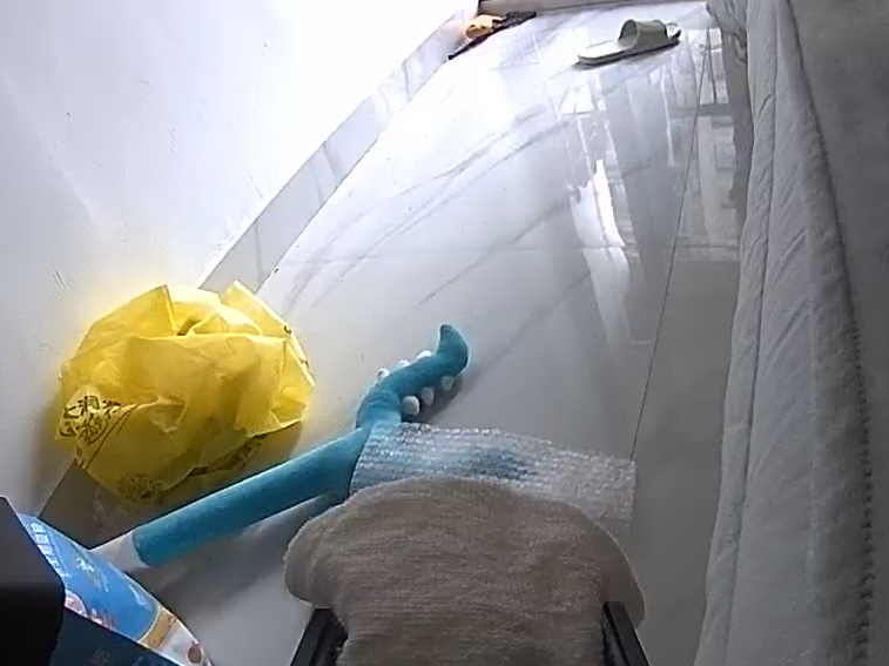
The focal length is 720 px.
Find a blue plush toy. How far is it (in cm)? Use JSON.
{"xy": [322, 472], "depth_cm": 79.8}
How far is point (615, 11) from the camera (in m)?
1.682
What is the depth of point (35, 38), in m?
0.742
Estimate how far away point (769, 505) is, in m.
0.217
